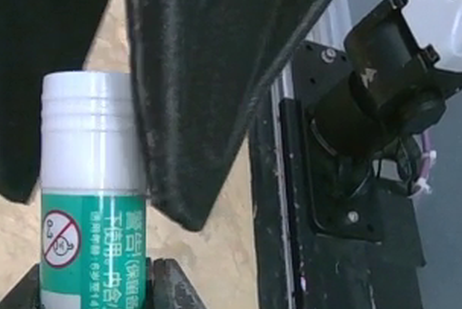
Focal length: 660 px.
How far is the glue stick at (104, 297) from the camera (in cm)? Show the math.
Actual span ≈ 1.8 cm
Opposite edges: (41, 297), (145, 297)
Apparent span = 145 − 41 = 104 px
Distance from the camera = focal length × actual span / apparent span = 660 × 1.8 / 104 = 11.4 cm
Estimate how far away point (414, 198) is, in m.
0.59
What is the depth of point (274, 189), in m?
0.55
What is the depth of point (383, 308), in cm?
51.6
